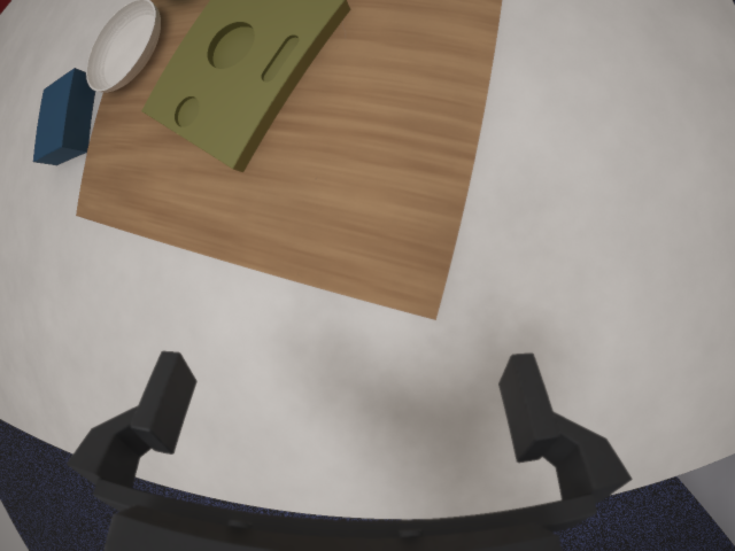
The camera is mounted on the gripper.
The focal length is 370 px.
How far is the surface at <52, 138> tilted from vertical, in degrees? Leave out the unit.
90
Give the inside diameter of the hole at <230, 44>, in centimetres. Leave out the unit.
4
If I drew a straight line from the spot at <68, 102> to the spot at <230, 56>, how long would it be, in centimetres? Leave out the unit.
17
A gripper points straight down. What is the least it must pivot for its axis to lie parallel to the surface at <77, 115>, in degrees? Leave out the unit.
0
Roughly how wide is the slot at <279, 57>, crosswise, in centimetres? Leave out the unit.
1
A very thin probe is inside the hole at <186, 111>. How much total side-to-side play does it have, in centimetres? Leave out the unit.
2
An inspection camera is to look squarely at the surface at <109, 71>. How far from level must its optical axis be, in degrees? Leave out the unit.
88
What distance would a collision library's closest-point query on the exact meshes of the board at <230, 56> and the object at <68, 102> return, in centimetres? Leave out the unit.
9
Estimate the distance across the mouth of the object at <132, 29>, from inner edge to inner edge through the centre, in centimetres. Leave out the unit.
9
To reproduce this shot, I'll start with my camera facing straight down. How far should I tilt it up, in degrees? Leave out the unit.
13
